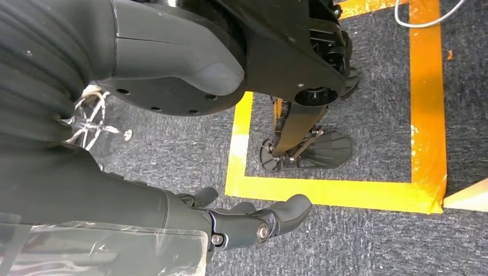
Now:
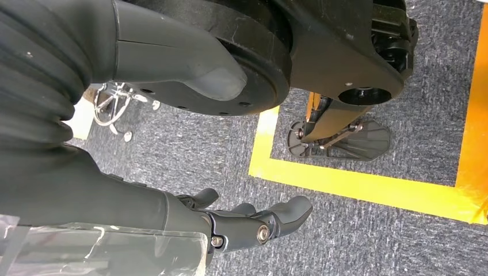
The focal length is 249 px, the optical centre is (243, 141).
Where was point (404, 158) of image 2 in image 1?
[366, 162]
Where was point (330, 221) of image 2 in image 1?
[307, 230]
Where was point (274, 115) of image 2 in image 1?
[245, 135]
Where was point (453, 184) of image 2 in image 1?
[409, 181]
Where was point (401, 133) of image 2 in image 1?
[361, 139]
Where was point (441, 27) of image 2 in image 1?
[380, 47]
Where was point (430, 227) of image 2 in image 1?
[396, 223]
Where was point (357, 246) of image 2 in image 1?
[334, 252]
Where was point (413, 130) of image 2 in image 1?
[370, 136]
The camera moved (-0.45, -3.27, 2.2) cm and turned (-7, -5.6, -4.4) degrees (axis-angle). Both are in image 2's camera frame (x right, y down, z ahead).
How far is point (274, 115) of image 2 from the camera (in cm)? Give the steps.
Same point in image 1: (245, 135)
Lens distortion: small
Without the rotation = (245, 135) rotated by (7, 5.6, 4.4) degrees = (271, 105)
Parallax in y = 105 - 115 = -10 px
Pixels from centre = 105 - 141 = -36 px
Depth = (focal length * move down - pixels from centre * move ahead) / parallax = (249 * (-3.27) - (-36) * 2.2) / (-10) = (-814.23 - (-79.2)) / (-10) = -735.03 / (-10) = 73.5 cm
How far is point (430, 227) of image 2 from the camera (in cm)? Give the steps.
Same point in image 1: (396, 223)
Lens distortion: small
Without the rotation = (396, 223) rotated by (7, 5.6, 4.4) degrees = (419, 207)
Parallax in y = 207 - 227 = -20 px
Pixels from centre = 207 - 141 = 66 px
Depth = (focal length * move down - pixels from centre * move ahead) / parallax = (249 * (-3.27) - 66 * 2.2) / (-20) = (-814.23 - 145.2) / (-20) = -959.43 / (-20) = 48.0 cm
